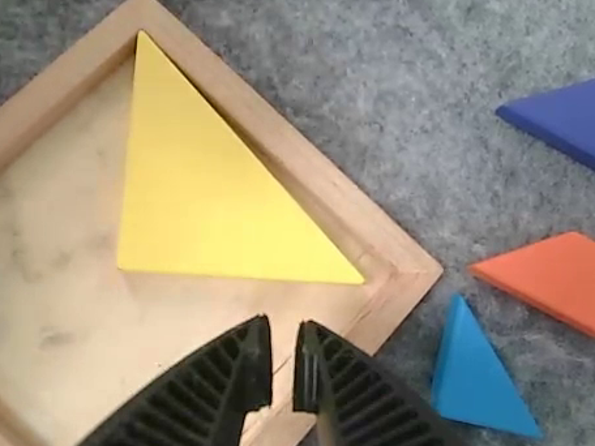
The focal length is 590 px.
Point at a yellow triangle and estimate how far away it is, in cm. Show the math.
Position in the image: (200, 204)
Endpoints: (124, 269), (254, 154)
Size in pixels = √((254 - 124)² + (269 - 154)²) = 174 px
Physical size ≈ 4.8 cm
Depth = focal length · physical size / size in pixels = 590 · 4.8 / 174 = 16.3 cm
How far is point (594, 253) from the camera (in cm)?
17.8
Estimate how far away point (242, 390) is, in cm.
11.1
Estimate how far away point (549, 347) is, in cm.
18.0
